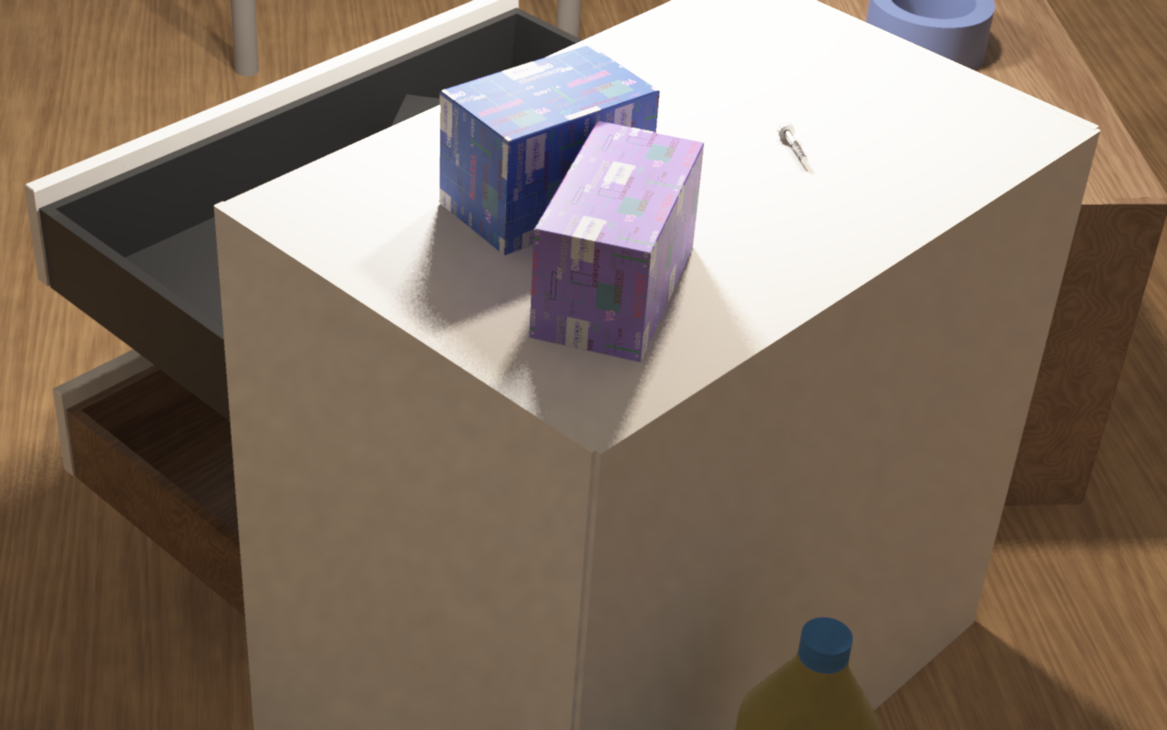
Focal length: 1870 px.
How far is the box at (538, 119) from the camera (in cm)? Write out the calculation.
True size ≈ 13.4 cm
Edges: (444, 206), (607, 57)
Size in pixels = sqrt((607 - 444)^2 + (206 - 57)^2) = 221 px
Distance from the camera = focal length * true size / size in pixels = 1870 * 13.4 / 221 = 113.4 cm
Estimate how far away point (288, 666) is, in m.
1.32
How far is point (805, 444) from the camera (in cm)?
114.0
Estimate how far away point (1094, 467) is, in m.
1.71
